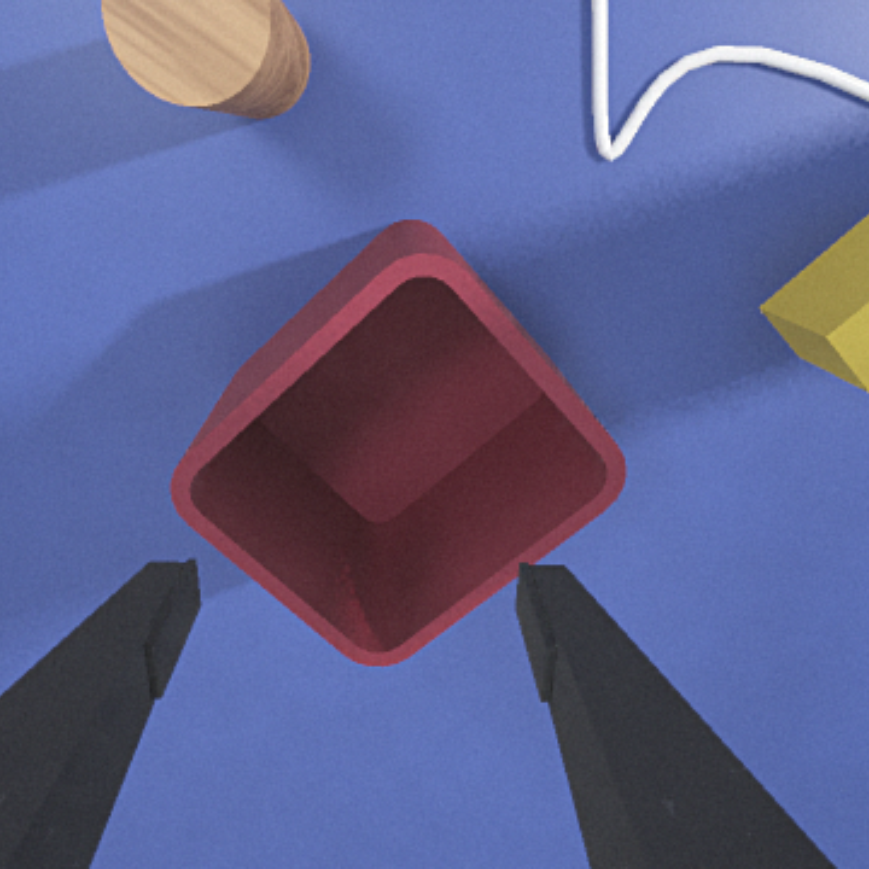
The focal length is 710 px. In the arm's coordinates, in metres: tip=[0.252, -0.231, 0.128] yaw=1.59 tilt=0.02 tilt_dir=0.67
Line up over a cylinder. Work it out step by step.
Cylinder: at (213, 51)
Going straight down, the gripper lands at: (369, 369)
Gap right in the picture: about -0.029 m
Gap up in the picture: about 0.090 m
Picture right, in the arm's axes = (cos(yaw), sin(yaw)) = (cos(1.59), sin(1.59)) = (-0.019, 1.000)
Picture up, in the arm's axes = (-sin(yaw), cos(yaw)) = (-1.000, -0.019)
Move = gap right * picture right + gap up * picture up = -0.029 * (-0.019, 1.000) + 0.090 * (-1.000, -0.019) = (-0.089, -0.031) m
New position = tip + move = (0.252, -0.231) + (-0.089, -0.031) = (0.163, -0.262) m
Distance to move = sqrt((-0.089)^2 + (-0.031)^2) = 0.094 m
Lined up before moving (within 0.02 m)? 0.094 >= 0.02, so no
